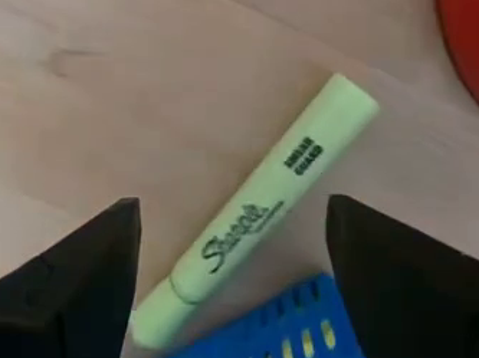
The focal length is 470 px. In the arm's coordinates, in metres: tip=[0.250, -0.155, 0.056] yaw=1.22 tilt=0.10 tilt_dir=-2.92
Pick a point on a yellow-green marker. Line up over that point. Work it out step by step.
Yellow-green marker: pixel (259, 219)
Where the gripper would land: (224, 156)
Offset right in the picture: about 0.011 m
Offset up in the picture: about -0.018 m
Picture right, in the arm's axes = (cos(yaw), sin(yaw)) = (cos(1.22), sin(1.22)) = (0.344, 0.939)
Picture up, in the arm's axes = (-sin(yaw), cos(yaw)) = (-0.939, 0.344)
Move = offset right * picture right + offset up * picture up = 0.011 * (0.344, 0.939) + (-0.018) * (-0.939, 0.344) = (0.021, 0.004) m
Goal = tip + move = (0.250, -0.155) + (0.021, 0.004) = (0.271, -0.151) m
Distance to move = sqrt(0.021^2 + 0.004^2) = 0.021 m
Already lined up (within 0.02 m)? 0.021 >= 0.02, so no
